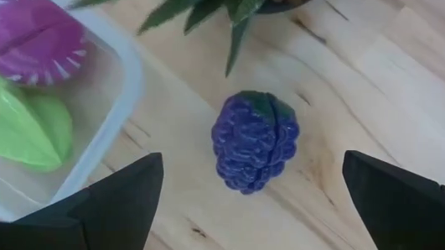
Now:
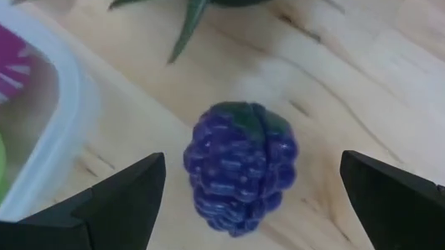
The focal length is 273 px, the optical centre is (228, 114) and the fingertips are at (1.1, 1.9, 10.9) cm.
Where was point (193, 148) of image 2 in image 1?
[220, 125]
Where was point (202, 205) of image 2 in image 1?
[223, 168]
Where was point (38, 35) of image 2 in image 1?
[110, 35]
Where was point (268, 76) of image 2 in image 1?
[279, 69]
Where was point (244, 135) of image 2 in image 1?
[260, 118]
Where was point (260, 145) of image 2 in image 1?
[271, 126]
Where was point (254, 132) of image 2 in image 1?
[267, 116]
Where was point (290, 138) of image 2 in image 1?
[294, 122]
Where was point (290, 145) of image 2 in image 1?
[293, 127]
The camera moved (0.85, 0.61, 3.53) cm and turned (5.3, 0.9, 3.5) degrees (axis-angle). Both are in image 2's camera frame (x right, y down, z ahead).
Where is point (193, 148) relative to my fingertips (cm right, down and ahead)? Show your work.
In image 1: (220, 125)
Lens distortion: small
Corrected for the turn = (220, 125) rotated by (-5.3, -0.9, -3.5) degrees = (217, 151)
Parallax in x = 217 − 193 = 24 px
Pixels from centre = 217 − 228 = -11 px
Depth = (focal length × move right − pixels from centre × move ahead) ÷ parallax = (273 × 0.85 − (-11) × 3.53) ÷ 24 = (232.05 − (-38.83)) ÷ 24 = 270.88 ÷ 24 = 11.3 cm
Right of the camera = (x − centre x) × depth ÷ focal length = (193 − 228) × 11.3 ÷ 273 = -1.4 cm
Down from the camera = (y − centre y) × depth ÷ focal length = (148 − 114) × 11.3 ÷ 273 = 1.4 cm
Offset = (right, down, depth) − fingertips = (-1.4, 1.4, 11.3) − (1.1, 1.9, 10.9) = (-2.5, -0.5, 0.4) cm
Between the fingers? maybe
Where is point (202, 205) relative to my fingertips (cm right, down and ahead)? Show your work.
In image 1: (223, 168)
Lens distortion: small
Corrected for the turn = (223, 168) rotated by (-5.3, -0.9, -3.5) degrees = (223, 195)
Parallax in x = 223 − 202 = 21 px
Pixels from centre = 223 − 228 = -5 px
Depth = (focal length × move right − pixels from centre × move ahead) ÷ parallax = (273 × 0.85 − (-5) × 3.53) ÷ 21 = (232.05 − (-17.65)) ÷ 21 = 249.7 ÷ 21 = 11.9 cm
Right of the camera = (x − centre x) × depth ÷ focal length = (202 − 228) × 11.9 ÷ 273 = -1.1 cm
Down from the camera = (y − centre y) × depth ÷ focal length = (205 − 114) × 11.9 ÷ 273 = 4.0 cm
Offset = (right, down, depth) − fingertips = (-1.1, 4.0, 11.9) − (1.1, 1.9, 10.9) = (-2.2, 2.1, 1.0) cm
Between the fingers? no
